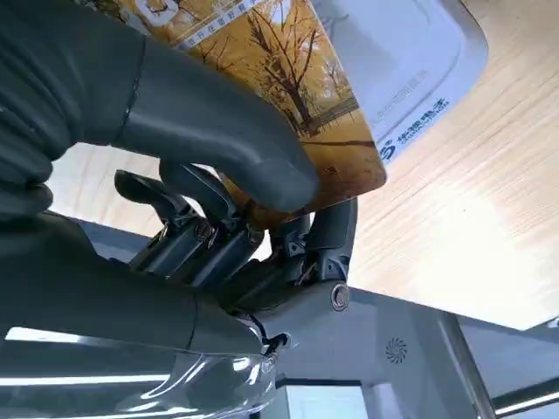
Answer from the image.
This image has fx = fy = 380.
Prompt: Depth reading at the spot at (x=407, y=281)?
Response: about 32.4cm

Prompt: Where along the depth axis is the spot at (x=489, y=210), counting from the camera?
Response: about 26.0cm

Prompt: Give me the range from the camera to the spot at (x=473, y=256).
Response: about 31.0cm

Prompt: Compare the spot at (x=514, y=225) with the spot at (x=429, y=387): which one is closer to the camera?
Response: the spot at (x=514, y=225)

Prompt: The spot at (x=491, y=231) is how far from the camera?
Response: about 28.2cm

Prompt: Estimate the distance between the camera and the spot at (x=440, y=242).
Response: about 28.3cm

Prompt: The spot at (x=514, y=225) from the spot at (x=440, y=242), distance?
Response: about 6.2cm

